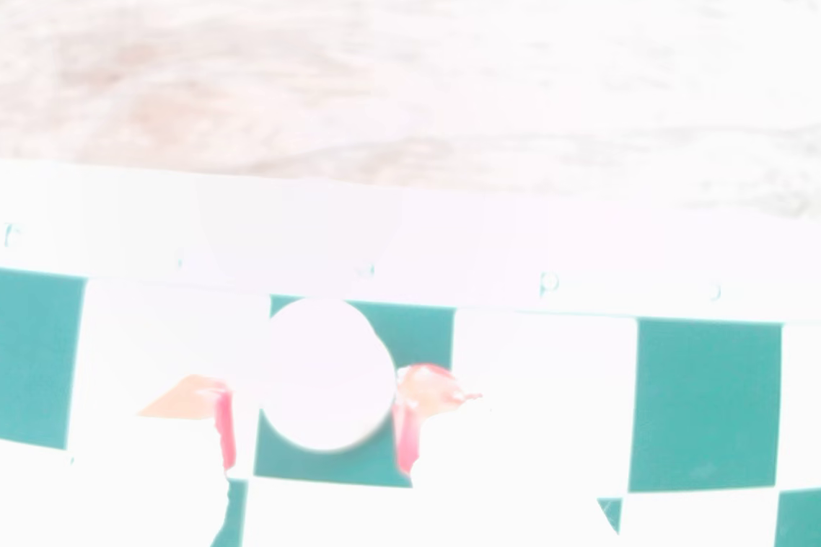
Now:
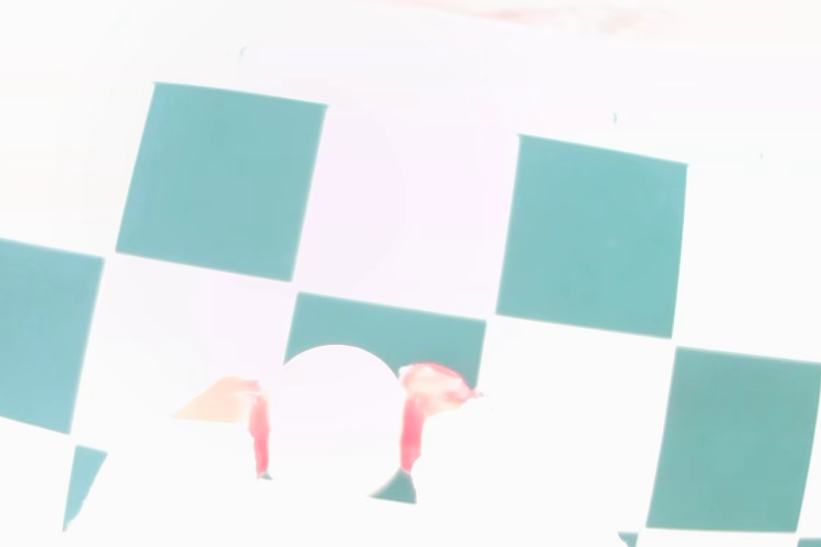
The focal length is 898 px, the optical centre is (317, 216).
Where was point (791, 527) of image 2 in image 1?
out of view
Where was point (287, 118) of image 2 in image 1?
[52, 293]
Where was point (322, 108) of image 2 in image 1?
[82, 282]
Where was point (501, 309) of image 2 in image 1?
[259, 467]
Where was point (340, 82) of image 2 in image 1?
[98, 253]
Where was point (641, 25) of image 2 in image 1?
[403, 161]
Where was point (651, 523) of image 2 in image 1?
out of view
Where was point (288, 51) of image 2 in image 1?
[51, 224]
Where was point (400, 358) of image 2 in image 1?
hidden
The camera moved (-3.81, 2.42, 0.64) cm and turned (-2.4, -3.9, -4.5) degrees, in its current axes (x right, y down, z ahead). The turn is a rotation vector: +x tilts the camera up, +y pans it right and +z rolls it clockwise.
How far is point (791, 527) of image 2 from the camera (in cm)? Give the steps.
In image 1: out of view, so can't triangulate
Depth by eye: about 14.8 cm
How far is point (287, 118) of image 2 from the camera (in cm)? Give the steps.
In image 1: (52, 293)
Lens distortion: too large to triangulate
Depth by eye: about 17.8 cm
